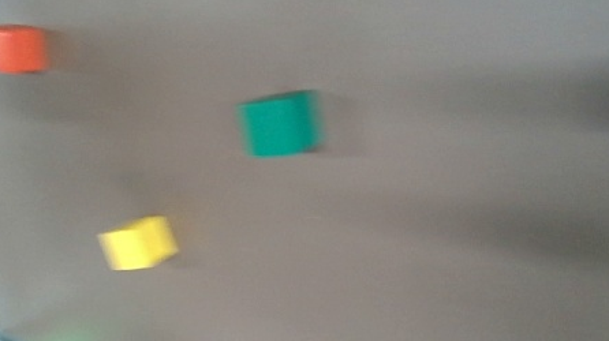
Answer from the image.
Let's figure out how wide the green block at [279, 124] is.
0.071 meters.

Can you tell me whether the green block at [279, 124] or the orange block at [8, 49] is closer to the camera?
The green block.

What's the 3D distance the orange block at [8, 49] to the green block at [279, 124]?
0.381 meters.

